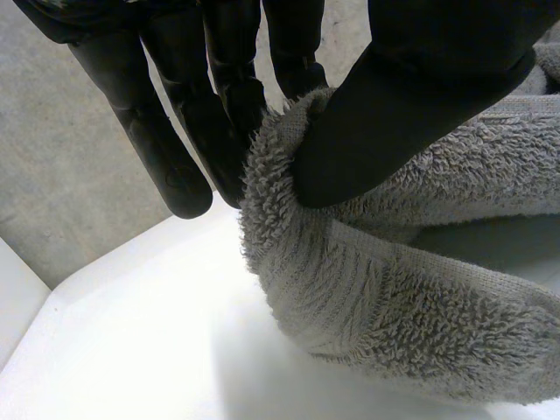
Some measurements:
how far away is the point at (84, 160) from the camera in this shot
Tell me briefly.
The z-distance from the camera to the point at (84, 160) is 58.6 cm.

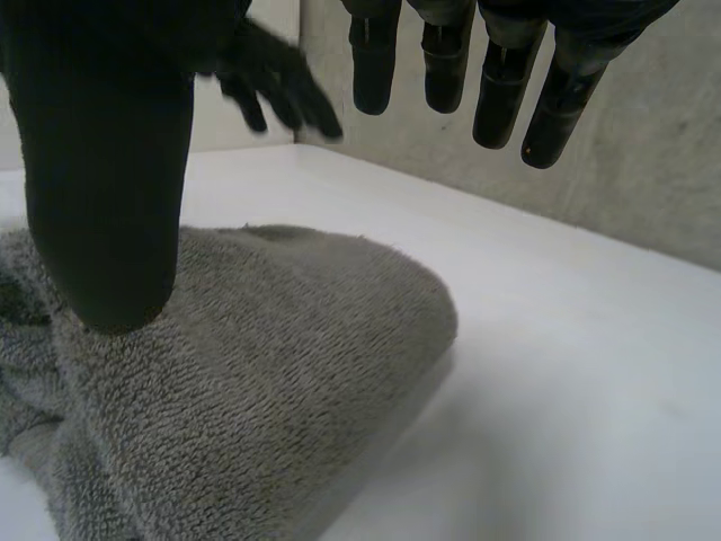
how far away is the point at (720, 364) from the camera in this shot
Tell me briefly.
The z-distance from the camera to the point at (720, 364) is 32.5 cm.

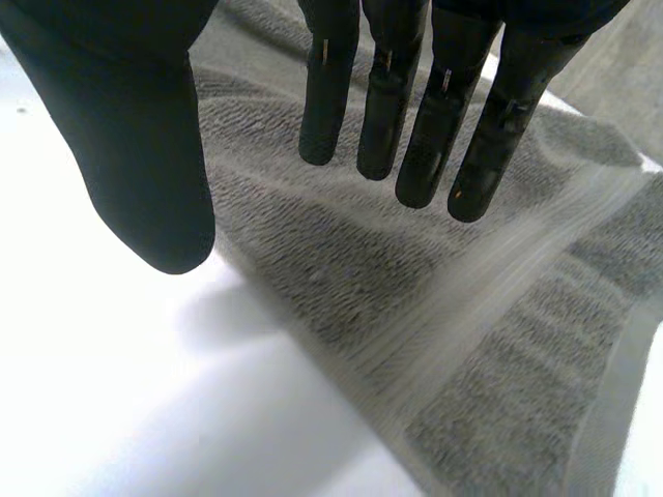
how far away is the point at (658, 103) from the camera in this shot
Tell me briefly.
The z-distance from the camera to the point at (658, 103) is 54.0 cm.

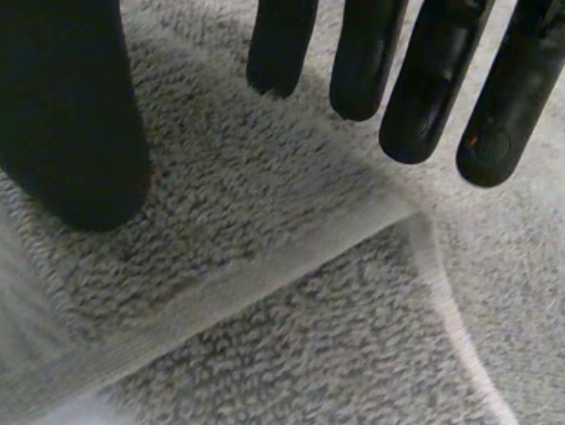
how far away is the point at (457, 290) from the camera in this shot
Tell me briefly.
The z-distance from the camera to the point at (457, 290) is 18.3 cm.

